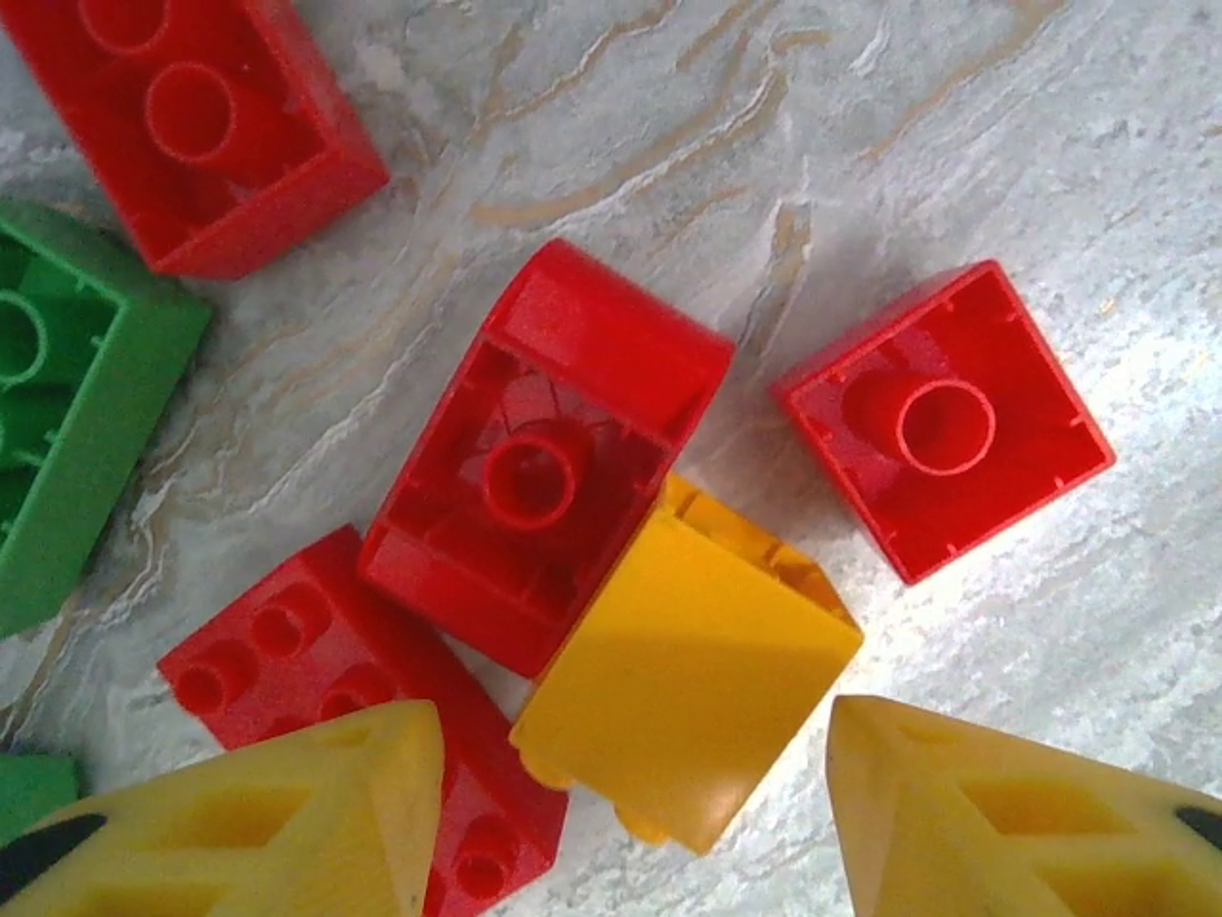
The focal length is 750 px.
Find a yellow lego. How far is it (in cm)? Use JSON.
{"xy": [715, 639], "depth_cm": 9.6}
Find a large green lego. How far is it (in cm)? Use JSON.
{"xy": [100, 335], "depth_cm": 11.2}
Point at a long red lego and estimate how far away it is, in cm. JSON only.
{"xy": [218, 132], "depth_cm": 10.4}
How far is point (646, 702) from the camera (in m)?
0.10
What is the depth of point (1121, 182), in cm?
11.3
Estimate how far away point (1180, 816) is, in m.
0.06
